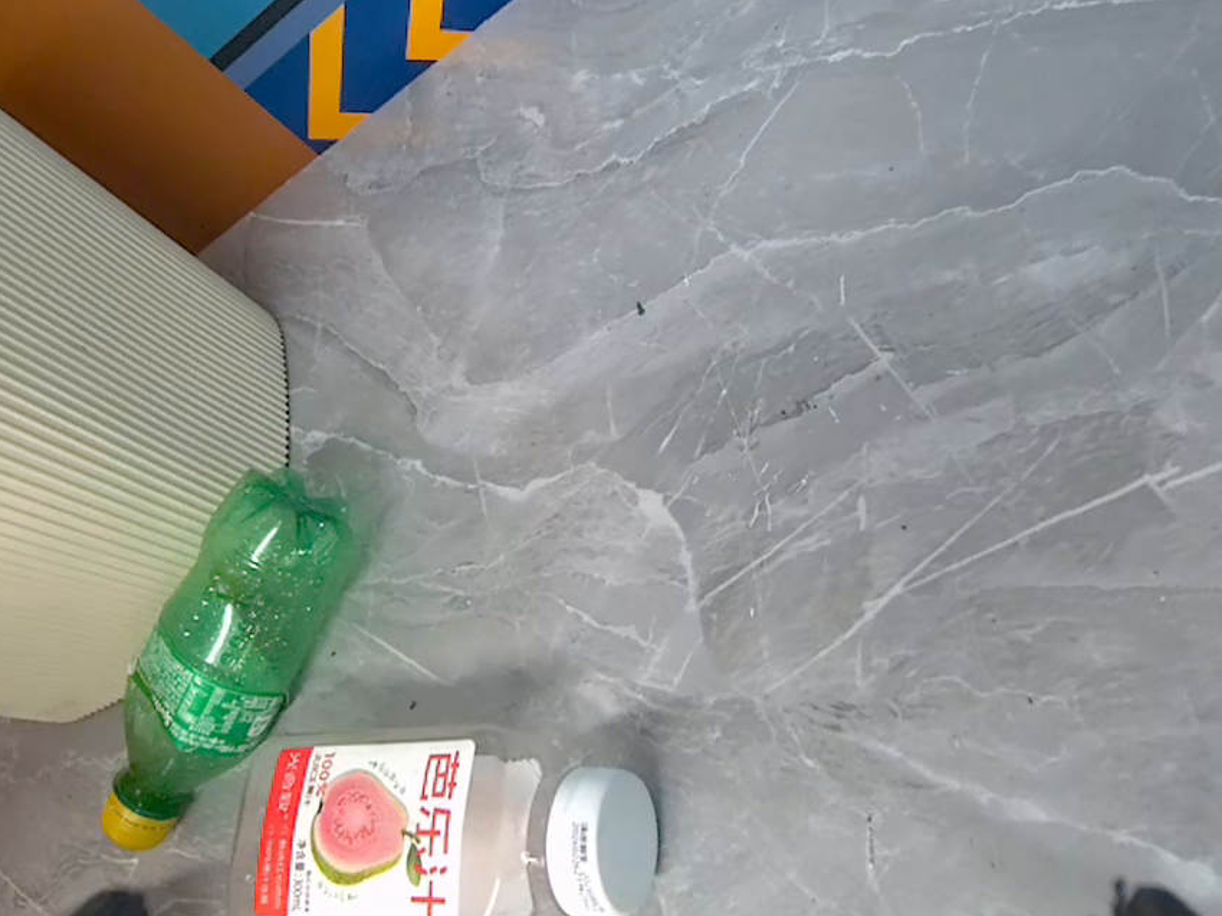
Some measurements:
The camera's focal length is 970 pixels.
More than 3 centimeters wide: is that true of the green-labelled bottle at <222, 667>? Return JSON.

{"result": true}

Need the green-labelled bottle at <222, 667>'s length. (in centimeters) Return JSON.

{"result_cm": 16.3}

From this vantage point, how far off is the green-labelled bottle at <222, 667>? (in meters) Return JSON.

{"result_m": 0.394}

